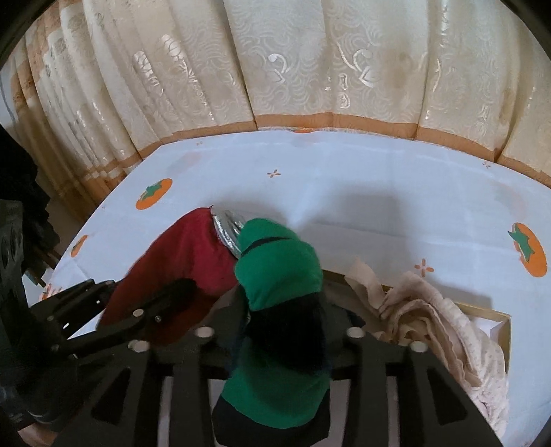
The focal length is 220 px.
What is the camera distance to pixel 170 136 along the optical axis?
0.527 metres

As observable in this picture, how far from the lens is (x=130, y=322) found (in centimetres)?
8.6

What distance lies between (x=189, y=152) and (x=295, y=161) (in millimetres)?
267

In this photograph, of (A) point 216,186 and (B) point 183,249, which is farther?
(A) point 216,186

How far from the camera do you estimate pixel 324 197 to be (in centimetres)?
25.3

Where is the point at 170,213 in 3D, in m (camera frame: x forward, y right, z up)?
(0.302, -0.158, 0.016)

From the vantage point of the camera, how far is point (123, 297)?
4.46 inches

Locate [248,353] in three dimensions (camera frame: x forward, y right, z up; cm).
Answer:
(9.0, -1.3, -6.2)

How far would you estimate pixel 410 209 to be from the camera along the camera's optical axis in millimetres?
212

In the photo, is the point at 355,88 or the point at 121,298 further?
the point at 355,88

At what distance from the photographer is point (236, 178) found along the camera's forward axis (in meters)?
0.323

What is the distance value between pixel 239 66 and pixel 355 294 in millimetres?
412

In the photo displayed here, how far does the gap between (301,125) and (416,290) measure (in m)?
0.364

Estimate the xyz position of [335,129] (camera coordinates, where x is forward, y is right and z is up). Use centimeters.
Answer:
(36.6, 11.1, 17.7)

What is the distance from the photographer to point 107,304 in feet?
0.343

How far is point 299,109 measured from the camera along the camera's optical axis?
362 mm

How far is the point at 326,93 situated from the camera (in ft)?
1.053

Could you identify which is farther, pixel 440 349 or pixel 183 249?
pixel 183 249

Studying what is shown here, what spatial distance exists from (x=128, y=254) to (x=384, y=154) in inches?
16.25

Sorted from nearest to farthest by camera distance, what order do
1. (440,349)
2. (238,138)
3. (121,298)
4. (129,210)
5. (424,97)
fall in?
(440,349) < (121,298) < (424,97) < (129,210) < (238,138)

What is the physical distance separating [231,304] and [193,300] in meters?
0.056

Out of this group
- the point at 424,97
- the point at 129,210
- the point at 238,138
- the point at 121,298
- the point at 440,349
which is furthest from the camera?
the point at 238,138
